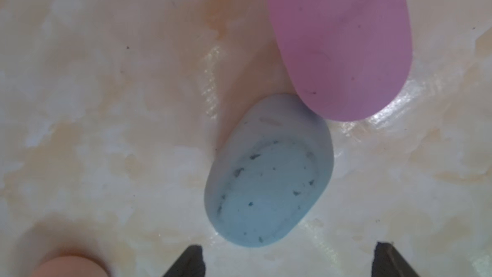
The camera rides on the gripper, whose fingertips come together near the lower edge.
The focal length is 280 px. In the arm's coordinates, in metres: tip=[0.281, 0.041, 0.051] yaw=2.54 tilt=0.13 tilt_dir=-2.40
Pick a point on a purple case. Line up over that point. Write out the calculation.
Purple case: at (338, 18)
Going straight down, the gripper lands at: (287, 235)
Gap right in the picture ≈ 0.015 m
Gap up in the picture ≈ 0.074 m
Picture right, in the arm's axes = (cos(yaw), sin(yaw)) = (cos(2.54), sin(2.54)) = (-0.824, 0.566)
Picture up, in the arm's axes = (-sin(yaw), cos(yaw)) = (-0.566, -0.824)
Move = gap right · picture right + gap up · picture up = 0.015 · (-0.824, 0.566) + 0.074 · (-0.566, -0.824) = (-0.054, -0.052) m
New position = tip + move = (0.281, 0.041) + (-0.054, -0.052) = (0.227, -0.011) m
Length of the move = √((-0.054)² + (-0.052)²) = 0.075 m
Lined up to begin with (within 0.02 m)? 0.075 ≥ 0.02, so no
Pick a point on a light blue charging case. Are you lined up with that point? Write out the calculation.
Light blue charging case: at (269, 171)
Going straight down, the gripper lands at: (287, 235)
Gap right in the picture ≈ -0.006 m
Gap up in the picture ≈ 0.026 m
Picture right, in the arm's axes = (cos(yaw), sin(yaw)) = (cos(2.54), sin(2.54)) = (-0.824, 0.566)
Picture up, in the arm's axes = (-sin(yaw), cos(yaw)) = (-0.566, -0.824)
Move = gap right · picture right + gap up · picture up = -0.006 · (-0.824, 0.566) + 0.026 · (-0.566, -0.824) = (-0.010, -0.025) m
New position = tip + move = (0.281, 0.041) + (-0.010, -0.025) = (0.271, 0.016) m
Length of the move = √((-0.010)² + (-0.025)²) = 0.027 m
Lined up (within 0.02 m)? 0.027 ≥ 0.02, so no
